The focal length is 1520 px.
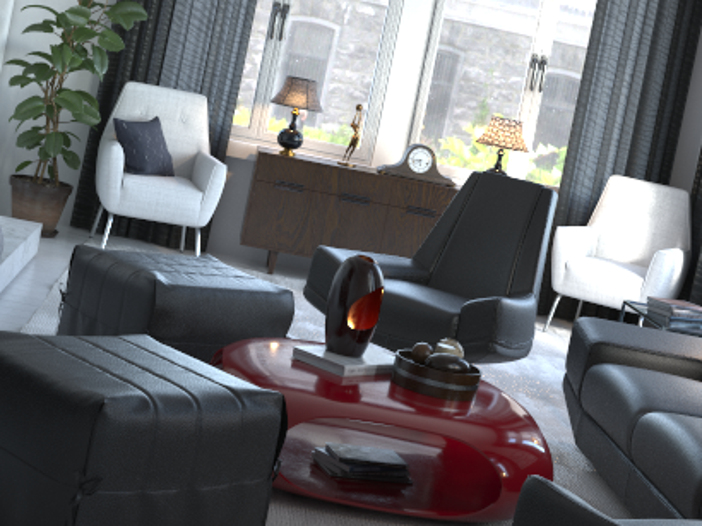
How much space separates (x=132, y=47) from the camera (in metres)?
7.79

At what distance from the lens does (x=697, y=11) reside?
8047 millimetres

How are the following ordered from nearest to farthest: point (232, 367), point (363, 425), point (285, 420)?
1. point (285, 420)
2. point (232, 367)
3. point (363, 425)

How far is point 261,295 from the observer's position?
495cm

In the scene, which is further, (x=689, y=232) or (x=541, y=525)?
(x=689, y=232)

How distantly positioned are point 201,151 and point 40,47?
3.42ft

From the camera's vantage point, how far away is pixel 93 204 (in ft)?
26.1

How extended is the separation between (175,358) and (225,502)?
0.40 m

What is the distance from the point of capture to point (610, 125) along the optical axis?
8.05 m

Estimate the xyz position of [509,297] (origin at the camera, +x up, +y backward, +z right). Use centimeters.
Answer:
(-12, -572, 59)

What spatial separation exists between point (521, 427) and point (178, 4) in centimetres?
431

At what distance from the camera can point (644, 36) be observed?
8019 mm

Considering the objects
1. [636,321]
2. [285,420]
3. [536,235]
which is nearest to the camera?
[285,420]

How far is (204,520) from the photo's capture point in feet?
11.2

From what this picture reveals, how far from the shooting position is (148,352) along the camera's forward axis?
3689 millimetres

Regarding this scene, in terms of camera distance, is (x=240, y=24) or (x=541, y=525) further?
(x=240, y=24)

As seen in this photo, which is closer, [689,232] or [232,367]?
[232,367]

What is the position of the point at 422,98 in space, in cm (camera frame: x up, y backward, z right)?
(88, -810, 38)

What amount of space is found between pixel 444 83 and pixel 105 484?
5.22 meters

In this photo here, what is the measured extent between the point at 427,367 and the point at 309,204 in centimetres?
357

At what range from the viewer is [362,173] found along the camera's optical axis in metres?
7.65

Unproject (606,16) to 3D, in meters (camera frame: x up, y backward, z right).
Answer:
(1.31, -8.01, 1.36)

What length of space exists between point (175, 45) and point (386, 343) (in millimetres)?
2949
